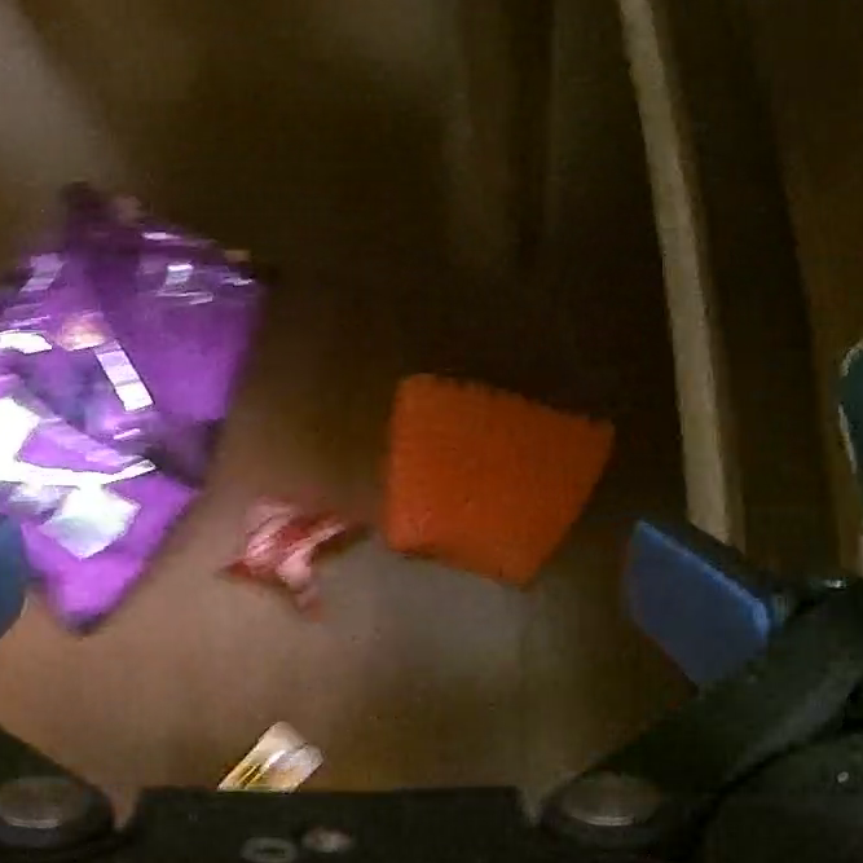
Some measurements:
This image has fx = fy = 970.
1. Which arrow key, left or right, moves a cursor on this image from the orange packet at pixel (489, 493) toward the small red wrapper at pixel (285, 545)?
Left
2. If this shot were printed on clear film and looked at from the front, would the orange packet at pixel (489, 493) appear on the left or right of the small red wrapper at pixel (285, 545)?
Right
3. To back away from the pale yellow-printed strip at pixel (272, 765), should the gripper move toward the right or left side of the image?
Right
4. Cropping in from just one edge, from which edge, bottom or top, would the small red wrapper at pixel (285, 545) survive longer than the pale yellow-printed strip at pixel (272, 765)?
Bottom
